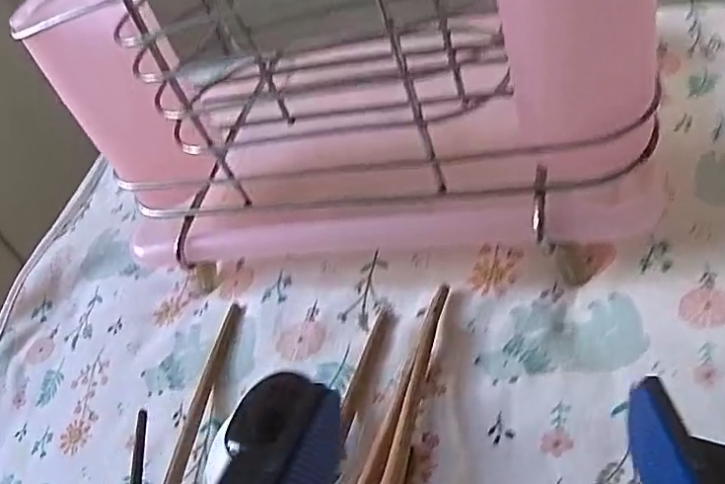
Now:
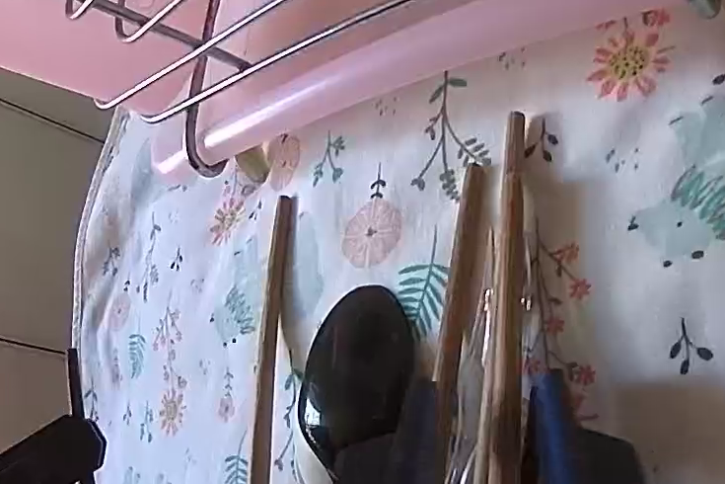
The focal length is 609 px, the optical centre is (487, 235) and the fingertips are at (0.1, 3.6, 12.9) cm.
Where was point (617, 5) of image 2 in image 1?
[497, 235]
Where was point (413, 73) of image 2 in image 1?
[355, 245]
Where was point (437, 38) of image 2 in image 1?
[380, 228]
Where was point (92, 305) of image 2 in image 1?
[12, 337]
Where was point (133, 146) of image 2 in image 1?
[94, 229]
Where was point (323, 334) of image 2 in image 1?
[248, 398]
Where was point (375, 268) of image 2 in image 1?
[299, 362]
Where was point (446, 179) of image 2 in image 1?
[362, 318]
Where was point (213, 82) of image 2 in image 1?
[213, 205]
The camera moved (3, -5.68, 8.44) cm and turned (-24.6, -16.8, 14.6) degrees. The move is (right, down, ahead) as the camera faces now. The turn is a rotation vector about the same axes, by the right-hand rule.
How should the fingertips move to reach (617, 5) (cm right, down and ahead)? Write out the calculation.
Same point in image 1: (497, 235)
Lens distortion: too large to triangulate
Depth ≈ 12.1 cm
Right of the camera ≈ 2.8 cm
Down from the camera ≈ -4.9 cm
From the fingertips = (right, down, depth) - fingertips = (2.8, -4.9, 12.1) - (0.1, 3.6, 12.9) = (2.7, -8.5, -0.8) cm
Would the fingertips close on that exact spot? no
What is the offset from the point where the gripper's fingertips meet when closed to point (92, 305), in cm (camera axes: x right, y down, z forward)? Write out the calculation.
Same point in image 1: (12, 337)
Lens distortion: too large to triangulate
Depth ≈ 28.2 cm
Right of the camera ≈ -21.7 cm
Down from the camera ≈ 3.8 cm
From the fingertips = (right, down, depth) - fingertips = (-21.7, 3.8, 28.2) - (0.1, 3.6, 12.9) = (-21.8, 0.2, 15.3) cm
Would the fingertips close on that exact spot? no
